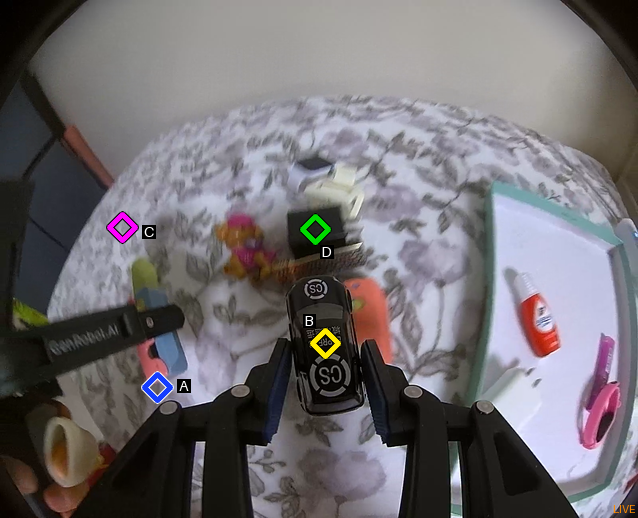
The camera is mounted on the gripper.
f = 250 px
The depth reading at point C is 35.6 cm.
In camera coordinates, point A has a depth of 20.0 cm.
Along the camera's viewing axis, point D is 20.9 cm out.
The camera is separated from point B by 10.2 cm.
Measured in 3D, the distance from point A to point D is 23.3 cm.
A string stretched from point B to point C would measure 49.1 cm.
